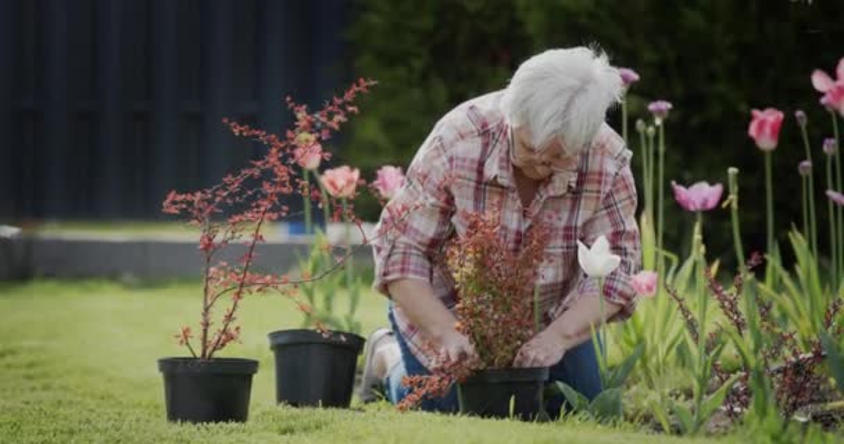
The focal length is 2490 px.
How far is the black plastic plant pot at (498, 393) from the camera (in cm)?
635.0
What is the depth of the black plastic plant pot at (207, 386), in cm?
617.5
